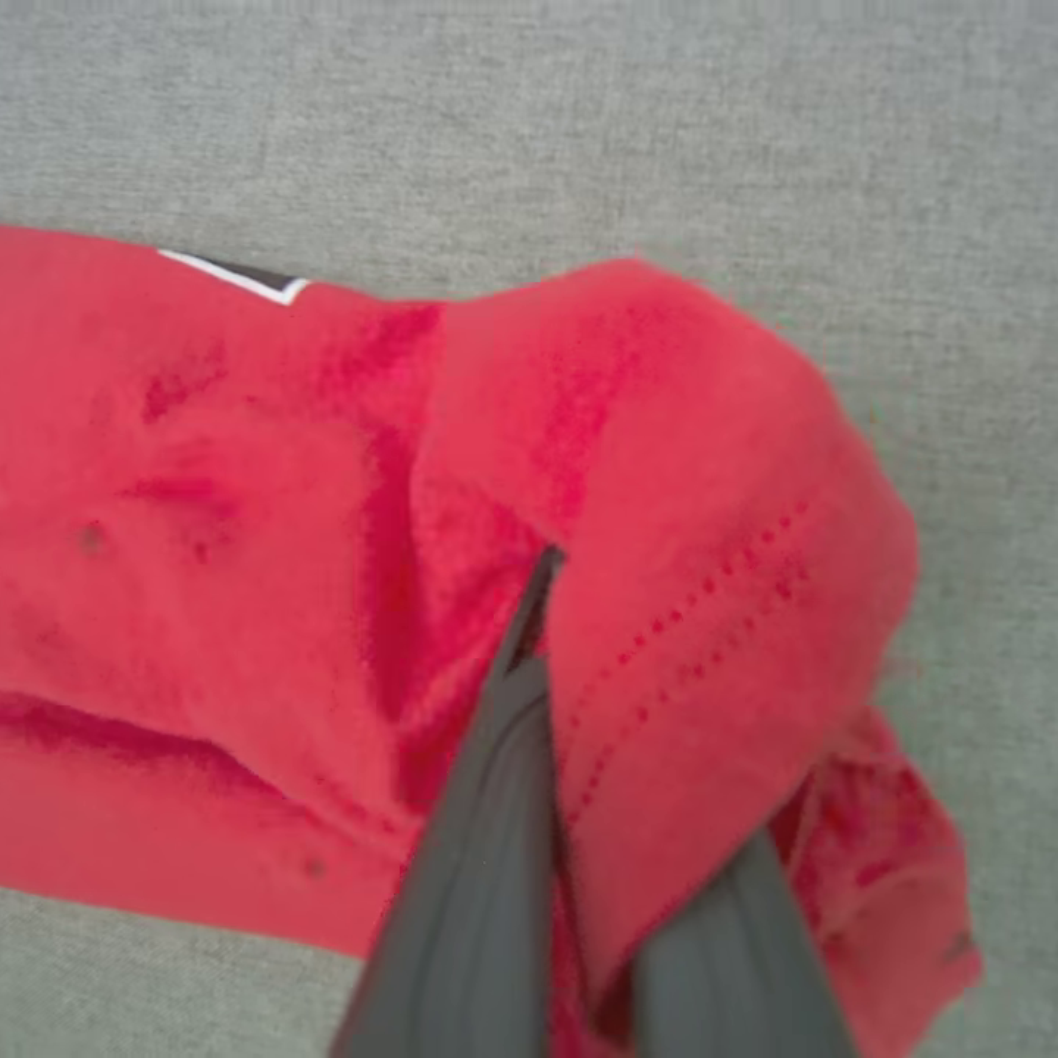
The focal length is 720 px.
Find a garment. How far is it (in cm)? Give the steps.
Pixel: (108, 501)
Endpoints: (288, 936), (333, 287)
Apparent size = sqrt((333 - 288)**2 + (936 - 287)**2) = 651 px
Physical size ~ 13.4 cm
Distance = focal length * physical size / apparent size = 720 * 13.4 / 651 = 14.8 cm
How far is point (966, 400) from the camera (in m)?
0.13
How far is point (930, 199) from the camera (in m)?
0.14
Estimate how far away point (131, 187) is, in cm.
16.2
